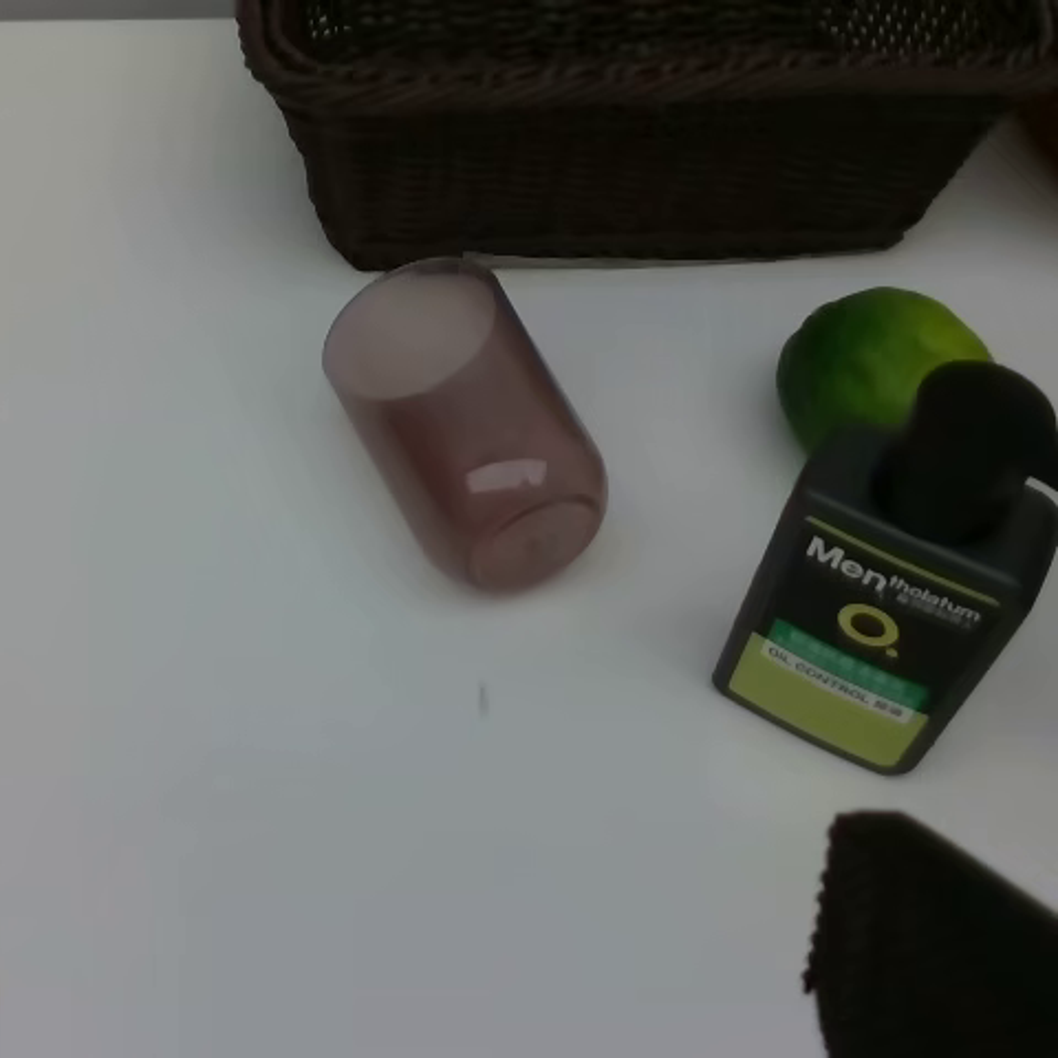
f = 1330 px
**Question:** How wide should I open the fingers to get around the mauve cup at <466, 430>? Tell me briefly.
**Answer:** Somewhere near 6.1 cm.

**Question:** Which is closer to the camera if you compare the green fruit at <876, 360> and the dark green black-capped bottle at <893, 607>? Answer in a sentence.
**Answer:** It looks like the dark green black-capped bottle is nearer.

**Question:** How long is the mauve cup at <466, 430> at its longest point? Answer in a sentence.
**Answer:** It comes to about 11.3 cm.

